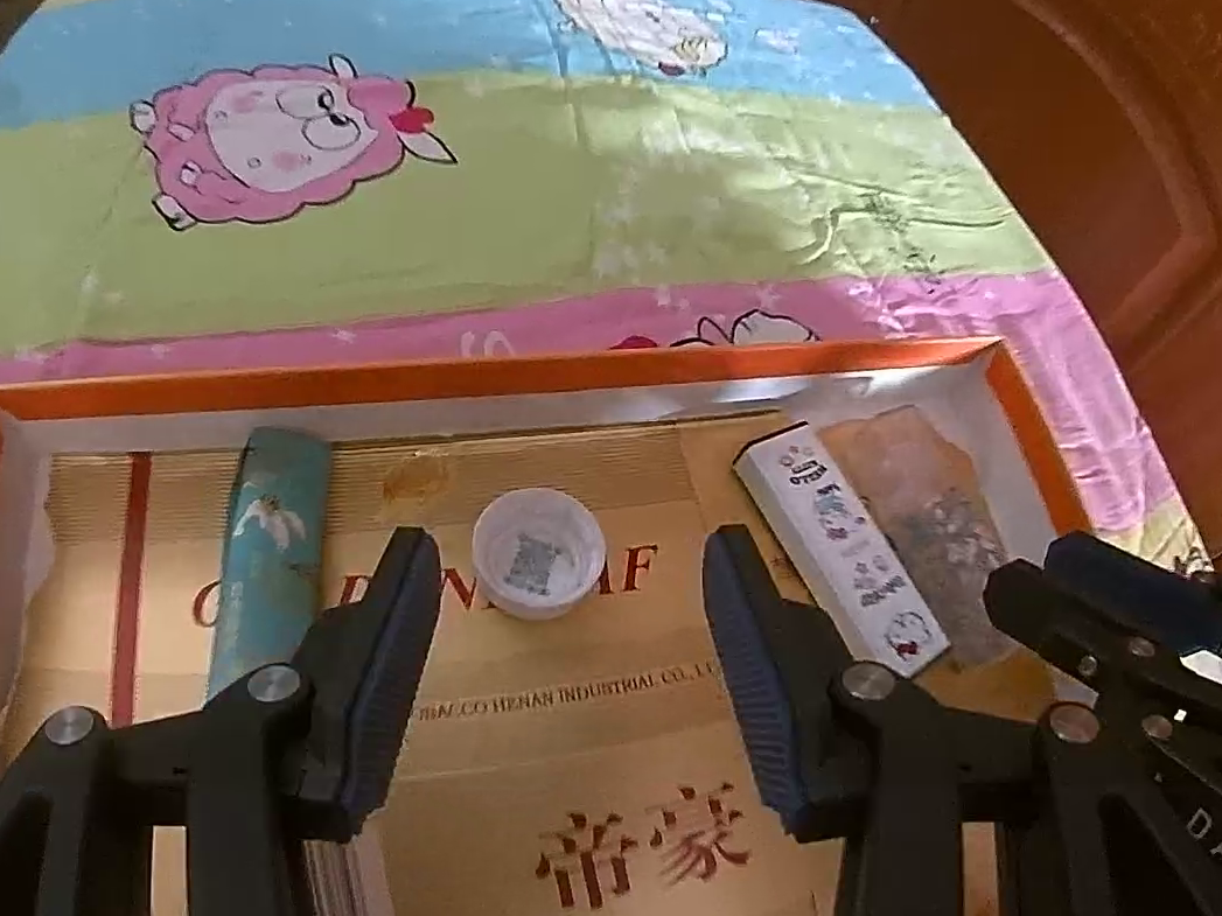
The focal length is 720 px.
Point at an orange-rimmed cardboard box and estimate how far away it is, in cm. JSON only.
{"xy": [466, 366], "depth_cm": 16.5}
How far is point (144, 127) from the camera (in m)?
0.240
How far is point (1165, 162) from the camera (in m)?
0.412
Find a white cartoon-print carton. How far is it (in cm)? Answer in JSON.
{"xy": [842, 545], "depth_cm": 17.4}
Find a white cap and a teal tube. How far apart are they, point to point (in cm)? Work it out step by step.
White cap: at (533, 570), depth: about 16.1 cm
Teal tube: at (269, 545), depth: about 14.6 cm
Gap in the image plane: about 5.9 cm
Depth gap = 16.1 - 14.6 = 1.5 cm
Distance = sqrt(gap in the image plane^2 + depth gap^2) = sqrt(5.9^2 + 1.5^2) = 6.1 cm
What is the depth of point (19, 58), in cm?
25.9
